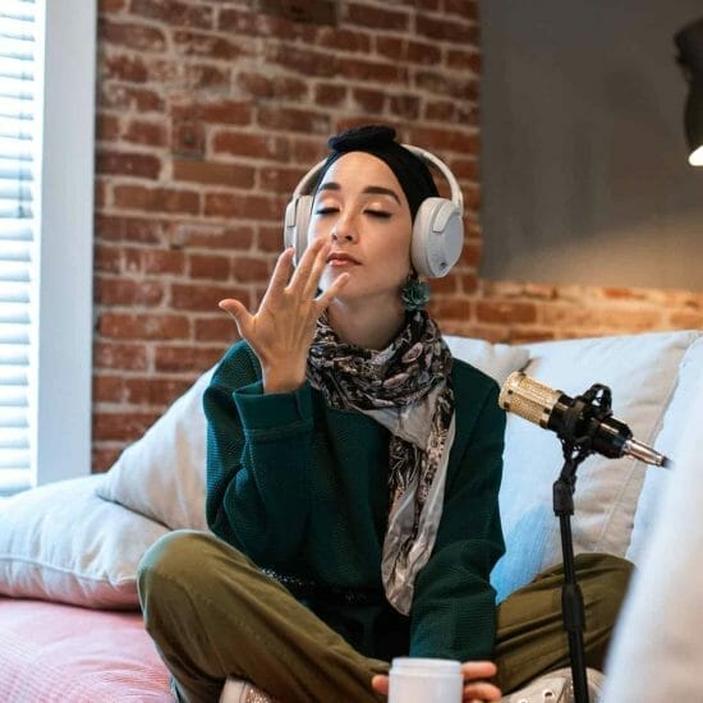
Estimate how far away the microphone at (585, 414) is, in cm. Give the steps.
Edge pixels: (500, 390), (670, 461)
Real size parallel to the image plane ≈ 20.7 cm
Size in the image = √((670 − 500)² + (461 − 390)²) = 184 px
Focal length ≈ 1180 px
Depth = focal length × real size / size in the image = 1180 × 20.7 / 184 = 132.8 cm
